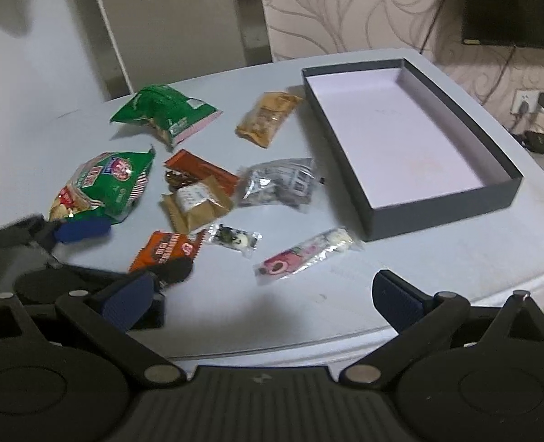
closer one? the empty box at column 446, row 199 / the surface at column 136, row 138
the empty box at column 446, row 199
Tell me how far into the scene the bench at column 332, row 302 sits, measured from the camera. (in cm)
27.1 cm
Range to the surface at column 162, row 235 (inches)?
12.7 in
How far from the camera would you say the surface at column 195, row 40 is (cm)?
60.5 cm
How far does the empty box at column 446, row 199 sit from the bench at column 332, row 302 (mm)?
135 mm
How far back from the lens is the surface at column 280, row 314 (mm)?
270 mm
